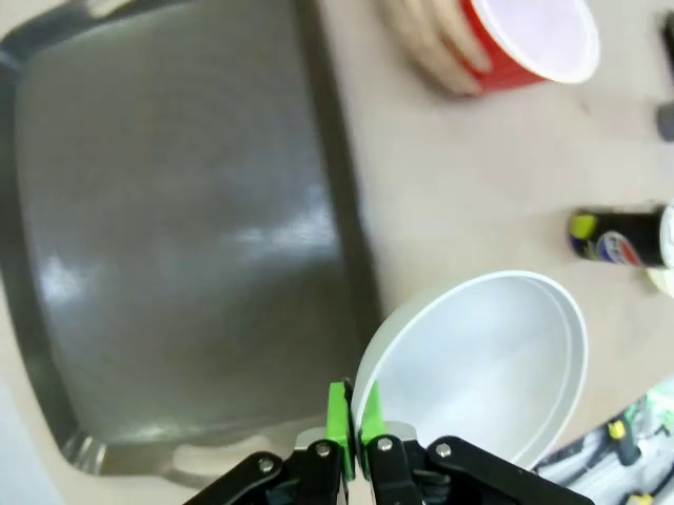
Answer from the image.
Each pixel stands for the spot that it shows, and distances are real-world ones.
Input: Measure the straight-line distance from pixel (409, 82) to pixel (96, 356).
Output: My estimate is 32.7 cm.
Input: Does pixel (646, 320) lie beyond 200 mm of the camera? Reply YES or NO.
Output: YES.
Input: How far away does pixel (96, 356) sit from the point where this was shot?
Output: Approximately 24.5 cm.
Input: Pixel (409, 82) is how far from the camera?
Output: Close to 28.5 cm.
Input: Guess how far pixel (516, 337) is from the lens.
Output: I'd estimate 15.1 cm.
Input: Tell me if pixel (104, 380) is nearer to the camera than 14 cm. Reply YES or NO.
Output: NO.
